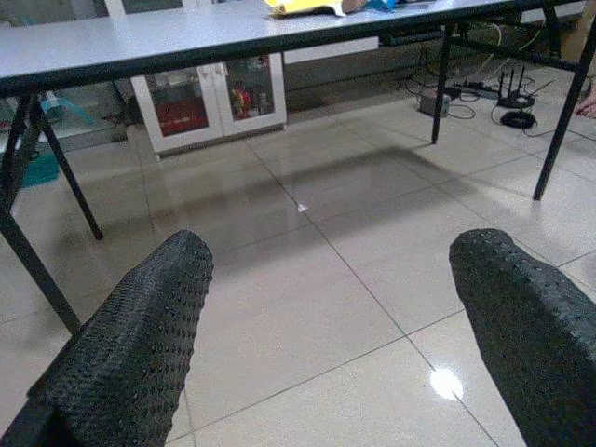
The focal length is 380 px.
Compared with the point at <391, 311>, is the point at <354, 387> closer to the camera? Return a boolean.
true
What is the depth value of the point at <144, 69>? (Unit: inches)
approx. 25.2 inches
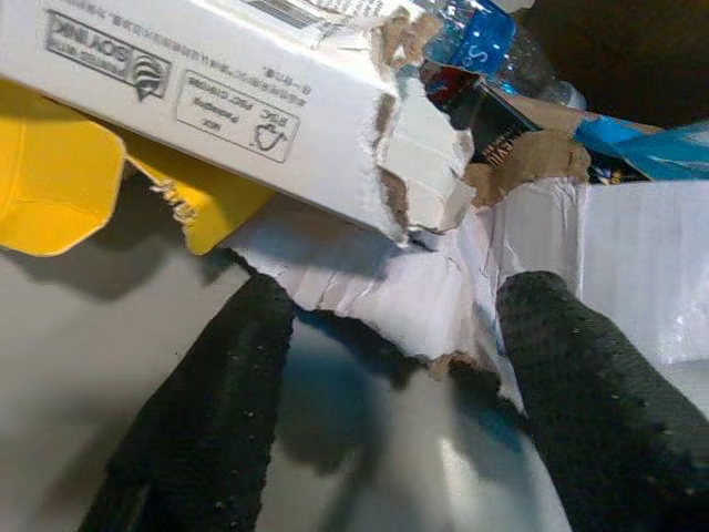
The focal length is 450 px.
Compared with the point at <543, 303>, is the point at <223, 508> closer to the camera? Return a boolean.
true
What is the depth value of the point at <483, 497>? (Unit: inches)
approx. 4.3 inches
